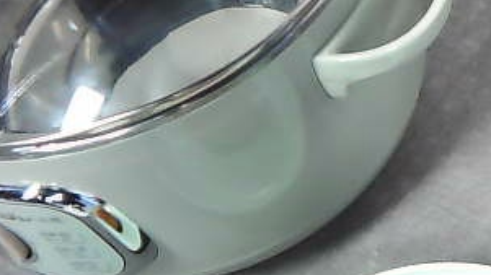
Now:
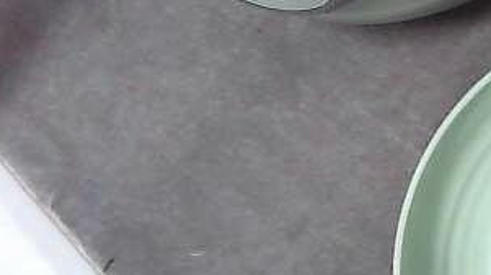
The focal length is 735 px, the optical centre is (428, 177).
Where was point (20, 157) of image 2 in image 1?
out of view
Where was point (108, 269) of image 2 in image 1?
out of view
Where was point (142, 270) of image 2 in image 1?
out of view
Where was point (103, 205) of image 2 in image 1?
out of view
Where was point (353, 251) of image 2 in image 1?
out of view
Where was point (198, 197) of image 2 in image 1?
out of view
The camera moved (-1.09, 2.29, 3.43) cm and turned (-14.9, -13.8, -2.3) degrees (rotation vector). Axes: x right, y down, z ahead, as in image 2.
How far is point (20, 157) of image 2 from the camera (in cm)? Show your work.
In image 1: out of view, so can't triangulate
Depth ≈ 41.1 cm
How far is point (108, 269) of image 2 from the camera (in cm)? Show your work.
In image 1: out of view, so can't triangulate
Depth ≈ 36.9 cm
